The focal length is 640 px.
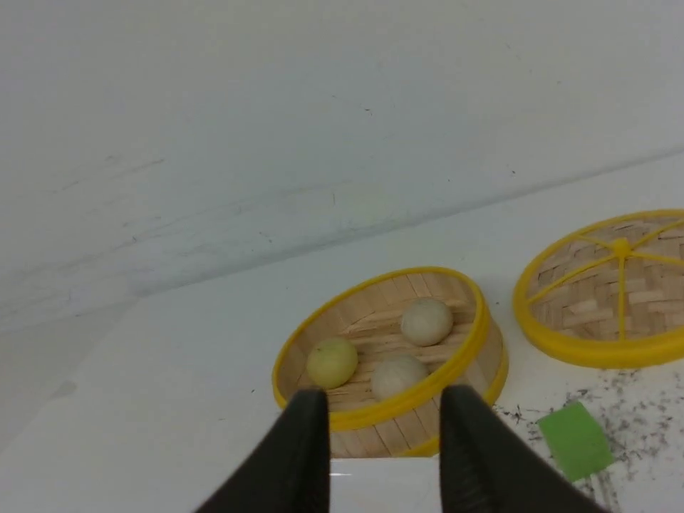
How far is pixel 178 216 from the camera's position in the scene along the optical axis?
1.114 meters

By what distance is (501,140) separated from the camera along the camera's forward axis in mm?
841

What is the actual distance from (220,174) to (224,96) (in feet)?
0.446

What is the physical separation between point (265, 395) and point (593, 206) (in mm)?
448

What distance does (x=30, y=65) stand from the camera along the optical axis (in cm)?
101.6

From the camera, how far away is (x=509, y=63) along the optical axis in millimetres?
780

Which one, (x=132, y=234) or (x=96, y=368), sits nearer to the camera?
(x=96, y=368)

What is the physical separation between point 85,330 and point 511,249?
2.793 feet

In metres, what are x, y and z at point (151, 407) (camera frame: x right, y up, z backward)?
(-0.250, -0.199, -0.853)

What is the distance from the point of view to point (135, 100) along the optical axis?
1.002 metres

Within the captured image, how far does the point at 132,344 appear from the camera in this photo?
107.4 cm

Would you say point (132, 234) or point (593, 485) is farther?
point (132, 234)

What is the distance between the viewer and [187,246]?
1.147 meters

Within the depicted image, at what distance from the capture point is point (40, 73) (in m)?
1.020

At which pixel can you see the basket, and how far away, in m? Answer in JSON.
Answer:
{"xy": [413, 420], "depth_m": 0.525}

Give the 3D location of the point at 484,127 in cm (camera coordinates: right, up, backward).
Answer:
(18.5, 16.8, -83.9)

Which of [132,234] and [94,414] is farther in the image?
[132,234]

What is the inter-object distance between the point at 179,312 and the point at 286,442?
1.048m
